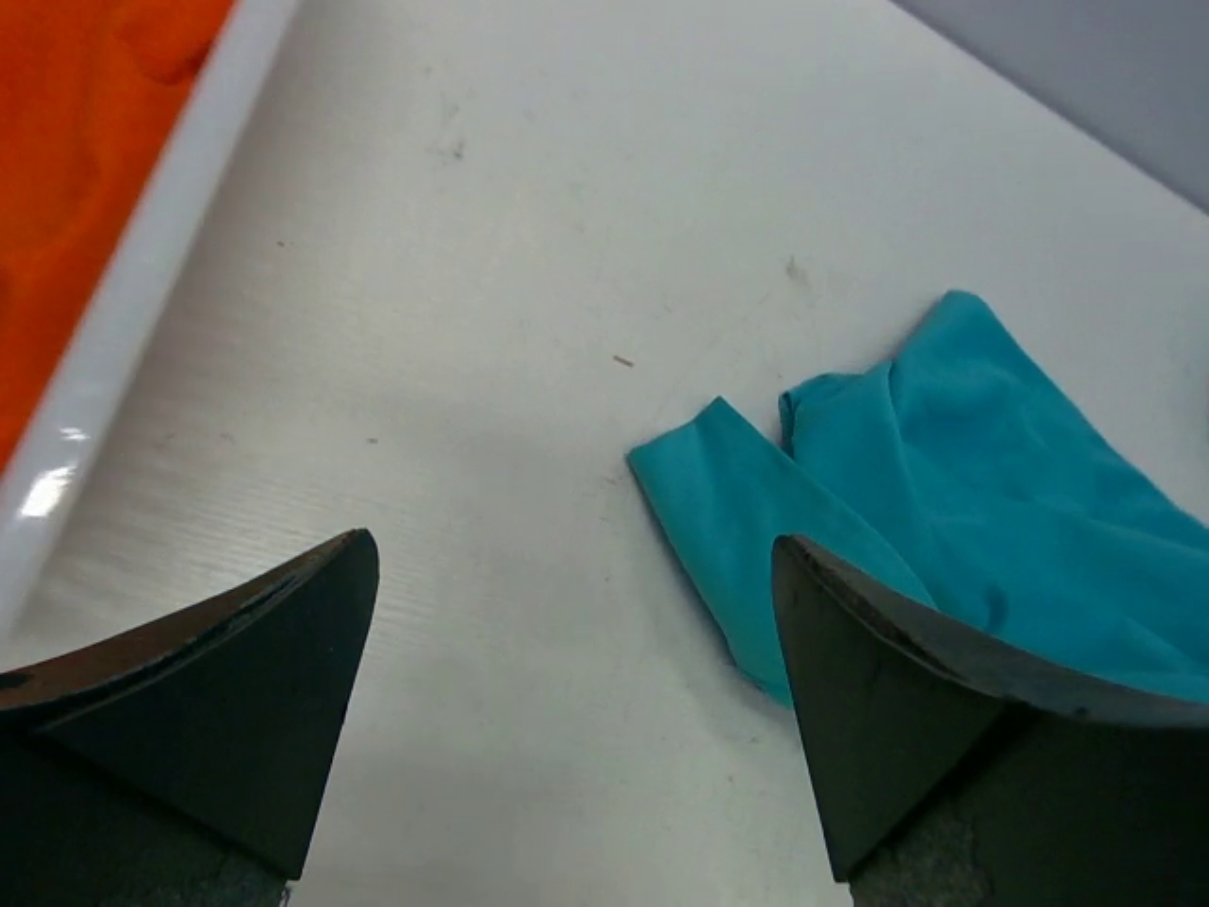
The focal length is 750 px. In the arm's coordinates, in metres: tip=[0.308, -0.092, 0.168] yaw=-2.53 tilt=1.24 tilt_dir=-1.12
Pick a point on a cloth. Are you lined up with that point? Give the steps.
Cloth: pixel (947, 471)
Going straight down, the gripper lands at: (422, 619)
Error right in the image: about 0.283 m
Error up in the image: about 0.096 m
Image right, in the arm's axes = (cos(yaw), sin(yaw)) = (cos(-2.53), sin(-2.53)) = (-0.819, -0.574)
Image up, in the arm's axes = (-sin(yaw), cos(yaw)) = (0.574, -0.819)
Move = error right * image right + error up * image up = 0.283 * (-0.819, -0.574) + 0.096 * (0.574, -0.819) = (-0.177, -0.241) m
Goal = tip + move = (0.308, -0.092) + (-0.177, -0.241) = (0.131, -0.333) m
Distance to move = sqrt((-0.177)^2 + (-0.241)^2) = 0.299 m
Lined up (within 0.02 m)? 0.299 >= 0.02, so no
